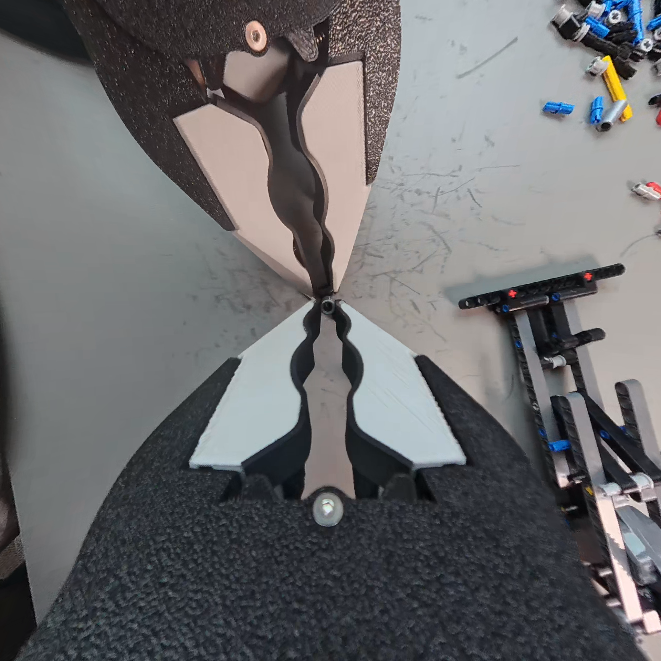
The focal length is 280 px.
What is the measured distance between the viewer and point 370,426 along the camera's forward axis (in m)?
0.072

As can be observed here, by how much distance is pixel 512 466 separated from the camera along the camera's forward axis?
6.3 centimetres

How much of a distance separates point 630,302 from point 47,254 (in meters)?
0.369

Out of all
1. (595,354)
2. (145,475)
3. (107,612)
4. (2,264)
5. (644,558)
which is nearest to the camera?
(107,612)

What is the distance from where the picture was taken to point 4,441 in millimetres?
168

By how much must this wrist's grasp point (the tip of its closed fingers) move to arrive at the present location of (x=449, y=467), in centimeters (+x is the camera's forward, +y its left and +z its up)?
(-8.9, -2.7, -4.6)

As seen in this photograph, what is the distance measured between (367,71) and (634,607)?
0.899 feet

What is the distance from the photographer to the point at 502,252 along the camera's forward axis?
0.179 m

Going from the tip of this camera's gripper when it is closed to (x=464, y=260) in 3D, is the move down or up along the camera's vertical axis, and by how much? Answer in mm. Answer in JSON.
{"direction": "up", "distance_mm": 31}

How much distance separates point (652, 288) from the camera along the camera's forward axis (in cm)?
18.6

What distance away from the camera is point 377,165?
0.385 ft

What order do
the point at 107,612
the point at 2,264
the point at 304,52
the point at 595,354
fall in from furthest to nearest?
the point at 595,354, the point at 2,264, the point at 304,52, the point at 107,612

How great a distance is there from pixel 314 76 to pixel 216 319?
12.9 centimetres

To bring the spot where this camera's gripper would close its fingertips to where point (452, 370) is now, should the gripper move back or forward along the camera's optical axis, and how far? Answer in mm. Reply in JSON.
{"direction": "forward", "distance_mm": 30}

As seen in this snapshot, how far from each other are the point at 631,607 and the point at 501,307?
16.6 centimetres

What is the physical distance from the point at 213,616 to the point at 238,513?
1.3 centimetres

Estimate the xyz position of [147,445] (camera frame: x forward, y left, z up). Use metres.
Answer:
(0.067, 0.044, -0.028)

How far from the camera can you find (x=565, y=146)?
0.176 metres

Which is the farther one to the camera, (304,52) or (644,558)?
(644,558)

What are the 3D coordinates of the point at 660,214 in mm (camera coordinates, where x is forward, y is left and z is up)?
(183, -217, 76)

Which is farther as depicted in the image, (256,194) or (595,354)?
(595,354)

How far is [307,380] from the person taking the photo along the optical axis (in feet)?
0.584

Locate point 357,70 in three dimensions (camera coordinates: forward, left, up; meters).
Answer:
(0.093, -0.009, 0.088)

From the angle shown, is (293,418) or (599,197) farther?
(599,197)

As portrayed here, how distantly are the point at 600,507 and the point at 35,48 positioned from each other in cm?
39.3

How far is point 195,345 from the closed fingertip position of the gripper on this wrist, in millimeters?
90

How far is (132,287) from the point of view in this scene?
6.59 inches
